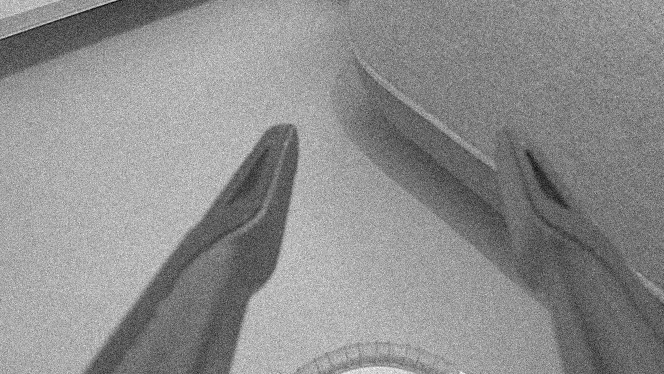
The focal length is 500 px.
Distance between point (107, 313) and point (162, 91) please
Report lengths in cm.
23.5
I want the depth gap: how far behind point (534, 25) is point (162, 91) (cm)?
24.3
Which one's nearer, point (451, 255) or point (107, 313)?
point (107, 313)
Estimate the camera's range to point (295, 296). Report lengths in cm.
42.9
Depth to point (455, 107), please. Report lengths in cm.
37.4
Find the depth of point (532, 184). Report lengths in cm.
8.3
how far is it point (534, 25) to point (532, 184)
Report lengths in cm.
24.8
